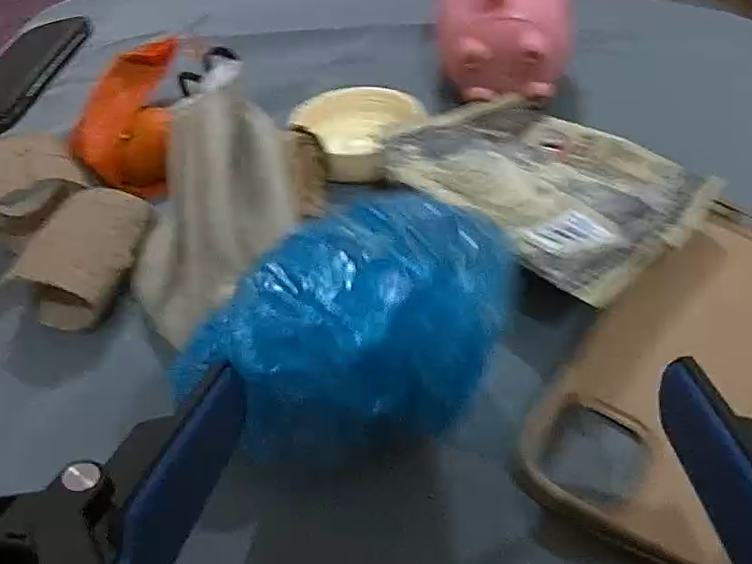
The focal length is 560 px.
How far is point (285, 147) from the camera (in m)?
0.169
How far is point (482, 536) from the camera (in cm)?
12.7
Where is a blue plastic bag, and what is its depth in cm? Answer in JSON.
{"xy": [360, 336], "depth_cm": 11.2}
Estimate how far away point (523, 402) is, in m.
0.159
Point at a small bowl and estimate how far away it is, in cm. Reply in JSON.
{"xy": [350, 120], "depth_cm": 25.8}
